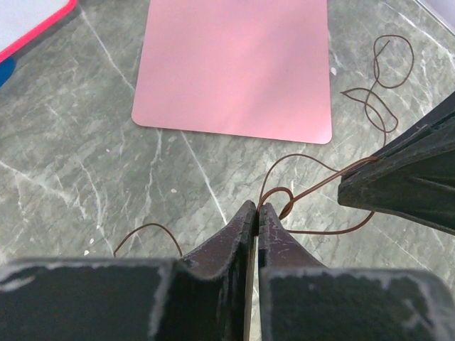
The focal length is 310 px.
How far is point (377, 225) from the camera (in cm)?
34.7
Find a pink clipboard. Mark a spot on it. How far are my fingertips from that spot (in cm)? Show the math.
Where the fingertips would meet: pixel (258, 208), depth ≈ 14.9 cm
Pink clipboard: pixel (233, 72), depth ≈ 35.1 cm
Ahead = object depth − fingertip depth = 35.1 − 14.9 = 20.2 cm
Right of the fingertips ≈ -3.7 cm
Down from the fingertips ≈ -13.2 cm
Distance = √(ahead² + right² + down²) = √(20.2² + (-3.7)² + (-13.2)²) = 24.4 cm
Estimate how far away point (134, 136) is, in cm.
31.0
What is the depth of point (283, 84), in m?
0.362
